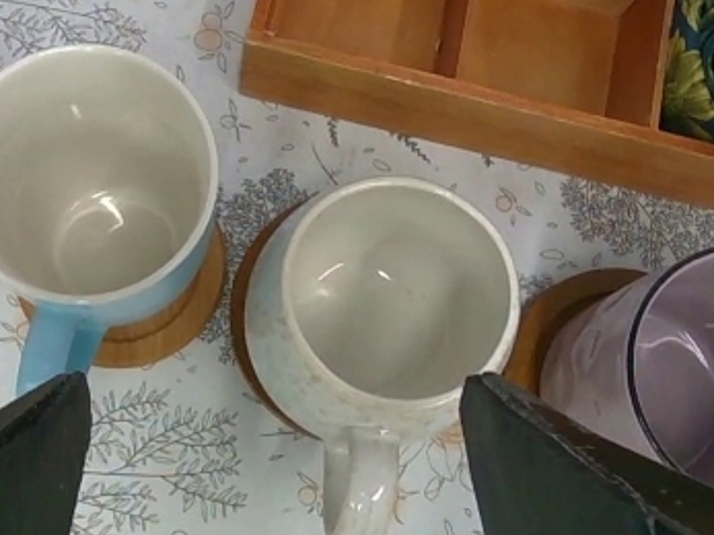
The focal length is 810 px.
How far should I advance the hand so its fingertips are level with the blue cup located at <81, 161>?

about 159 mm

How far must I translate sideways so my jaws align with the blue cup located at <81, 161>?

77 mm to the left

what's the side-to-side gap from the fingers to the coaster located at <140, 344>

57 mm to the left

lateral delta fingertips to the white cup located at <383, 289>

45 mm to the right

Is the wooden compartment box located at <424, 11> leftward or rightward of the gripper?

right

If the end effector travels 80 mm straight along where it's pointed, does it stop short of the white cup located at <383, 289>?

yes

